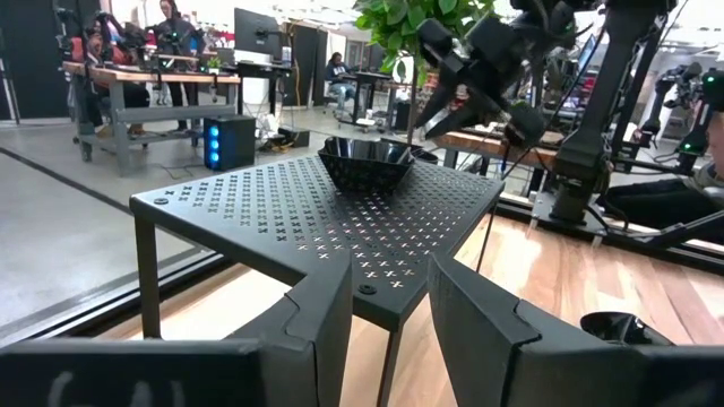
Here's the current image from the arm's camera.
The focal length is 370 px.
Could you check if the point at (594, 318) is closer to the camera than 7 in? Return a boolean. false
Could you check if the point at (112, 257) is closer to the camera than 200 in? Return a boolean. true
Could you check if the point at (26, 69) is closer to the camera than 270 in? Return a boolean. true
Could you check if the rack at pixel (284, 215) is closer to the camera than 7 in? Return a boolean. false
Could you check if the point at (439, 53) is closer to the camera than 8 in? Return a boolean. false
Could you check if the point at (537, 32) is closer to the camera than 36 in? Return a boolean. true
